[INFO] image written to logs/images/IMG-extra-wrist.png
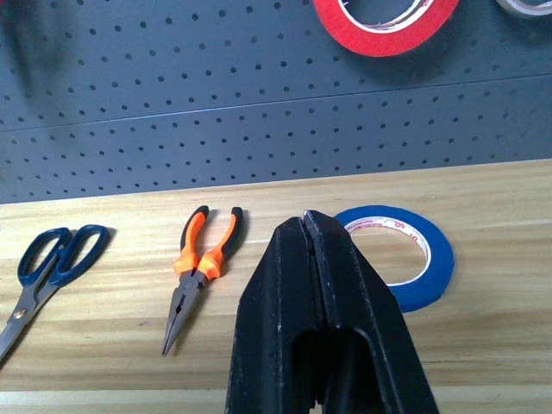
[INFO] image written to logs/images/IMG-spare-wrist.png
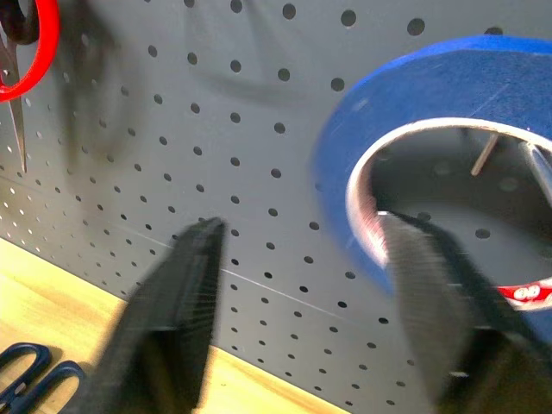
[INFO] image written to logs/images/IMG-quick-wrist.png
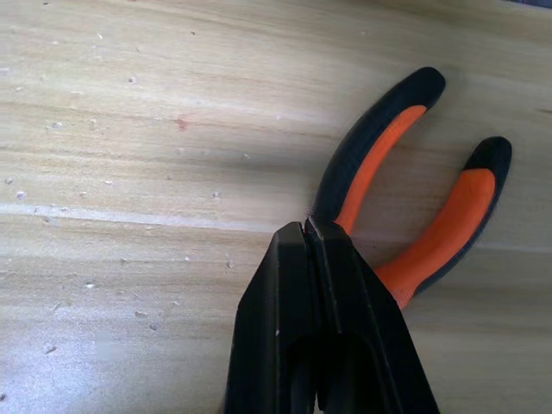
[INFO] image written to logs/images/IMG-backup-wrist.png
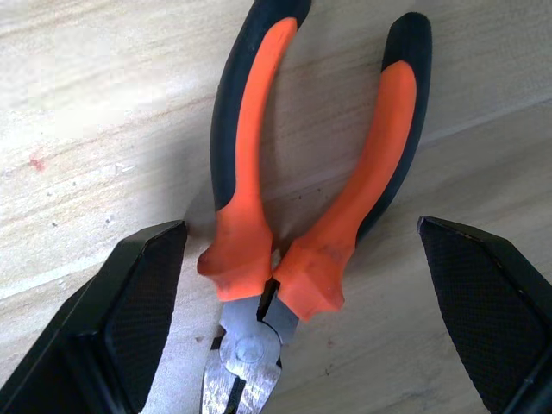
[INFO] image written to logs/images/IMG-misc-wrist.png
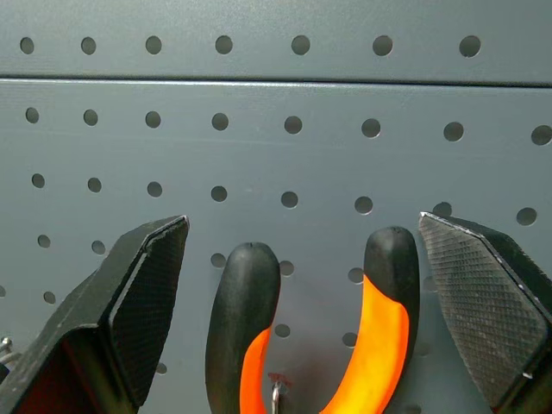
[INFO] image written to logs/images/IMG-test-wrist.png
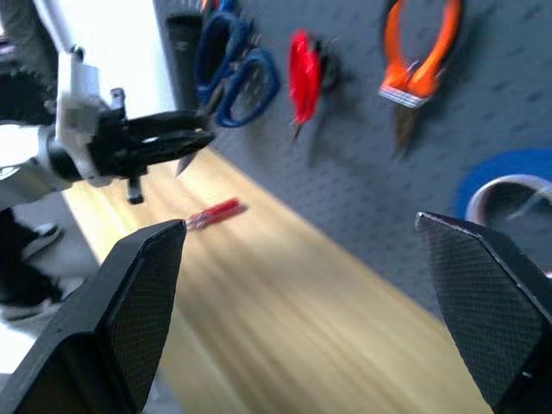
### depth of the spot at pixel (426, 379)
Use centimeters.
About 35.6 cm

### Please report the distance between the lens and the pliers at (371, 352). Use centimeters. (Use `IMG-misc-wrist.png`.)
About 10.1 cm

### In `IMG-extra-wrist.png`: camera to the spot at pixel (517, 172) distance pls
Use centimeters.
About 33.6 cm

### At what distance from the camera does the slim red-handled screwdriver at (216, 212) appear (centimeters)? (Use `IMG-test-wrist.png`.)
About 56.3 cm

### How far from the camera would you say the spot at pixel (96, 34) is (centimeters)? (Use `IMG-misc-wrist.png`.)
About 12.7 cm

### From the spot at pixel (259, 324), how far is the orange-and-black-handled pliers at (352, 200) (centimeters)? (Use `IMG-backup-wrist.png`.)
About 4.3 cm

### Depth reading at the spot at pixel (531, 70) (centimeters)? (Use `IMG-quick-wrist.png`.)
About 13.6 cm

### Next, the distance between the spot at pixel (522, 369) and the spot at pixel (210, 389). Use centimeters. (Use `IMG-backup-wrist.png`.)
About 7.5 cm

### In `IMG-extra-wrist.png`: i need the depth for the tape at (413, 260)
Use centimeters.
About 28.0 cm

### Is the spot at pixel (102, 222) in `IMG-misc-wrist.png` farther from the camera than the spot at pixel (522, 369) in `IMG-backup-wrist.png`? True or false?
True

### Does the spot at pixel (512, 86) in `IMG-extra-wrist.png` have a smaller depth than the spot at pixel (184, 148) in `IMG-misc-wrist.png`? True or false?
False

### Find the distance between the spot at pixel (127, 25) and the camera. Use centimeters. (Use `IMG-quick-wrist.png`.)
About 11.5 cm

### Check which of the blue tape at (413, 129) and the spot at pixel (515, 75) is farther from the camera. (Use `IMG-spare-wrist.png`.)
The blue tape at (413, 129)

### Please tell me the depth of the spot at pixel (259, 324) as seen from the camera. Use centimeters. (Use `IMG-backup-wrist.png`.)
About 9.4 cm

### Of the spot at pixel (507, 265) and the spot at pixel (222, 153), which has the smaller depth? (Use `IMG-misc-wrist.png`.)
The spot at pixel (507, 265)

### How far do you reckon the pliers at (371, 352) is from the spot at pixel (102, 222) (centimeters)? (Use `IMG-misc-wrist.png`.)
About 11.3 cm

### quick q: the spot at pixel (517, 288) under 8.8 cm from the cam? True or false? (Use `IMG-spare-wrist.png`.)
False

